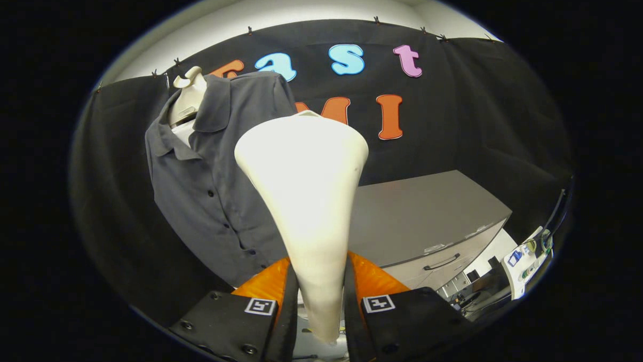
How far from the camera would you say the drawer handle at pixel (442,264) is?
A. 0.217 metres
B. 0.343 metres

B.

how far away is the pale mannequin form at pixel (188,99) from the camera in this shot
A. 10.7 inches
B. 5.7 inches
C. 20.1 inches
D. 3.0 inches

A.

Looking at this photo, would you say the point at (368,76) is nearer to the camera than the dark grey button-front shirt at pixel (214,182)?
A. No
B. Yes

A.

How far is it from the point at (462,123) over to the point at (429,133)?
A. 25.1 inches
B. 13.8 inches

B.

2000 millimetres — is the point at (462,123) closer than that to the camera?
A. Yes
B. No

A.

